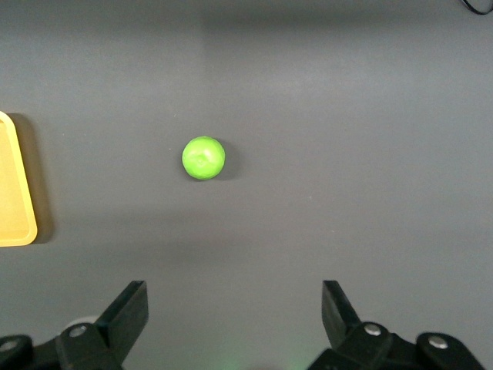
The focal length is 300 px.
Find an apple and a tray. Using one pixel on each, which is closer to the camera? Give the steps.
Apple: pixel (202, 158), depth ≈ 50.5 cm
Tray: pixel (15, 193), depth ≈ 59.1 cm
Comparison: 50.5 < 59.1
Closer: apple
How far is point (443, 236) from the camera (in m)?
0.608
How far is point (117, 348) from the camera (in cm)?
11.9
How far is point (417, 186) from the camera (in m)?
0.586
